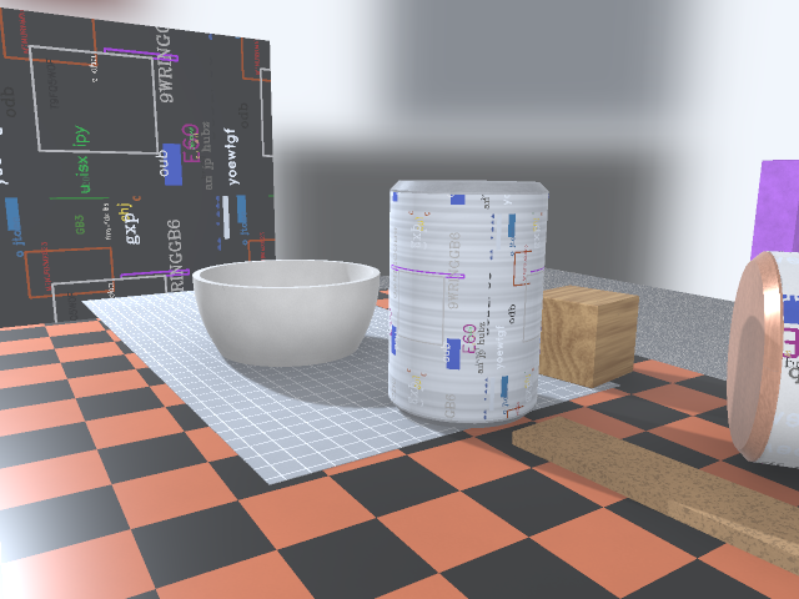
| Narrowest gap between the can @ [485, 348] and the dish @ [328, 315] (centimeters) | 4.9 centimetres |
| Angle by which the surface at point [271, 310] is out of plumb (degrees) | 8° |
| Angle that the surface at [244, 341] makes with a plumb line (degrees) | 21° |
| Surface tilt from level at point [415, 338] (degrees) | 90° |
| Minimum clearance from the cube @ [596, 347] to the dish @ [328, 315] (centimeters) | 9.3 centimetres |
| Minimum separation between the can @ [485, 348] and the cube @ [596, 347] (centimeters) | 3.1 centimetres |
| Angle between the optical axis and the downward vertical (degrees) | 79° |
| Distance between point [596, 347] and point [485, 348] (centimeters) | 9.2 centimetres |
